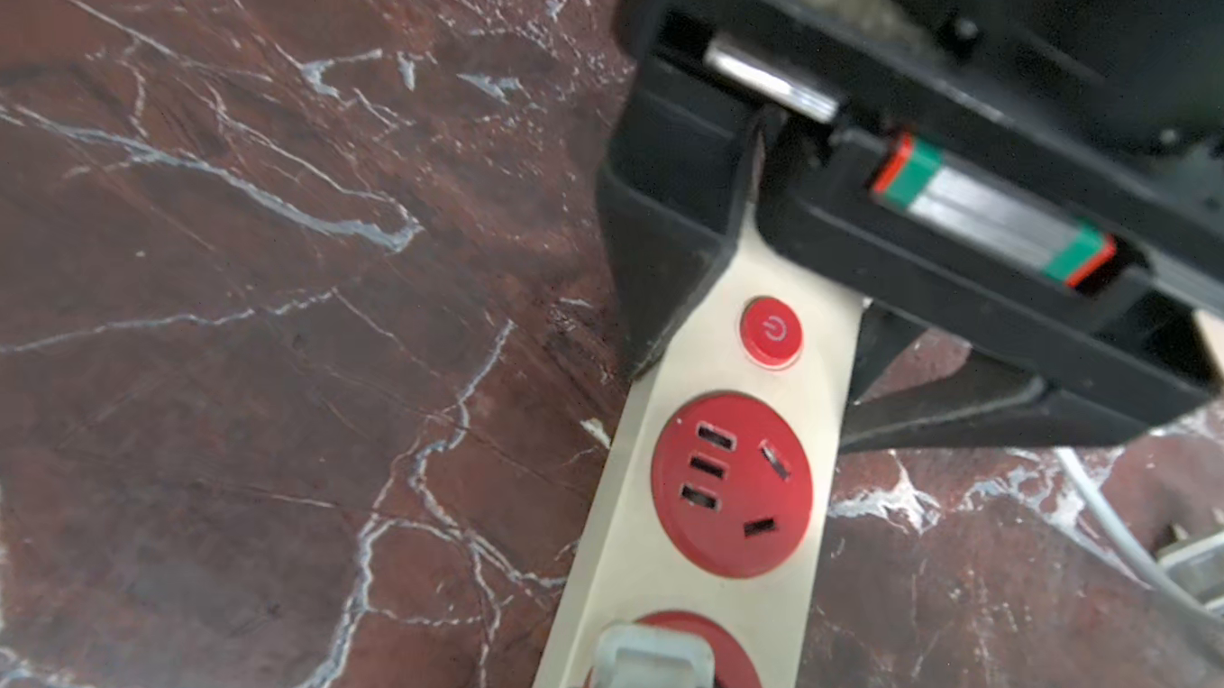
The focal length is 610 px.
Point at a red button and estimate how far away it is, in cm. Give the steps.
Position in the image: (770, 328)
Endpoints: (745, 306), (796, 357)
Size in pixels = sqrt((796 - 745)^2 + (357 - 306)^2) = 72 px
Real size: about 1.6 cm
Depth = focal length * real size / size in pixels = 610 * 1.6 / 72 = 13.6 cm
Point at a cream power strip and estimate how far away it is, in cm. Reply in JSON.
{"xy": [617, 554], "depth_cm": 11.9}
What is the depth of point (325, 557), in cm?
12.7
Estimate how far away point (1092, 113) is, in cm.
6.8
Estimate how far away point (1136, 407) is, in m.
0.090
